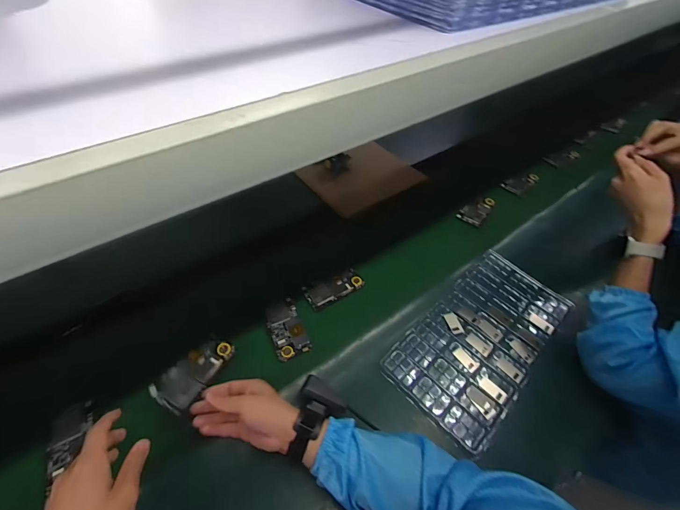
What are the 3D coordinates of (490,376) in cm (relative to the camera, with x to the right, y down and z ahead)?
(26.7, 21.5, 59.5)

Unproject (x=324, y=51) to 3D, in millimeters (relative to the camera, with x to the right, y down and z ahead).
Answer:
(-15, -195, 322)

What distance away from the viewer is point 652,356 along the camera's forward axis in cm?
49.4

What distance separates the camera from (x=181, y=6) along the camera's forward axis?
1.808ft

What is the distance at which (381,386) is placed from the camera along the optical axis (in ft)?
1.882

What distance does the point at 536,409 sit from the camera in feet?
2.823

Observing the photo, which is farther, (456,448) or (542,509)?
(456,448)

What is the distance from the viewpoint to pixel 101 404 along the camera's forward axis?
54.3cm

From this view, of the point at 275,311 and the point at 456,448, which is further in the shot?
the point at 275,311

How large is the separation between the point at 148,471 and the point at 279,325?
30.2cm

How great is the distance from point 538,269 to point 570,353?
0.217 meters

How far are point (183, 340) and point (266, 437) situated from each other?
10.52 inches

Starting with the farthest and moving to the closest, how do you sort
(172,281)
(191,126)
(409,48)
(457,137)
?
(457,137)
(172,281)
(409,48)
(191,126)

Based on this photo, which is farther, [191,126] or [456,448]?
[456,448]

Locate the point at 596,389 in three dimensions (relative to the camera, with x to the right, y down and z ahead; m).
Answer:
(0.497, 0.262, 0.654)

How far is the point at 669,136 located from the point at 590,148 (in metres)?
0.479

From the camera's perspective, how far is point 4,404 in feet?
2.074

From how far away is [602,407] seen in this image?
67.4 centimetres

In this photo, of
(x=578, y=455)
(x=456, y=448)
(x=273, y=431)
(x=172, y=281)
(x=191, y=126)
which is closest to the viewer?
(x=191, y=126)

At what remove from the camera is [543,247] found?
0.809 meters

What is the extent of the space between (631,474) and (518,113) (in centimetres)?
93.1

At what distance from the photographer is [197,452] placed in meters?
0.564

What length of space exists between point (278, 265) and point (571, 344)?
0.602 meters
